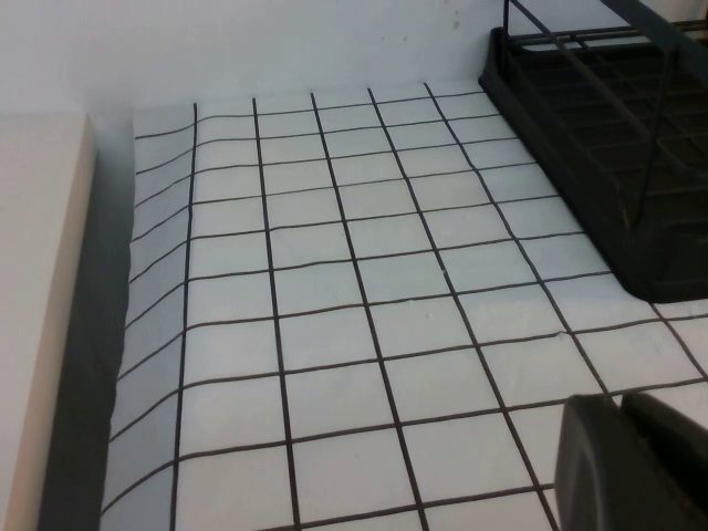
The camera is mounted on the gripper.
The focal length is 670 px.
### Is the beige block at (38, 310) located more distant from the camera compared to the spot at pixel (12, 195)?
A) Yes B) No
B)

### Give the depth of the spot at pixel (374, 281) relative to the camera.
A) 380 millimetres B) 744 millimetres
A)

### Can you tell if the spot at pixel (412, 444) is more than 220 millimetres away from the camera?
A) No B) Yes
B)

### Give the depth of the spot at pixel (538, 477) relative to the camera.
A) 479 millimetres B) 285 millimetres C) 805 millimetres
B)

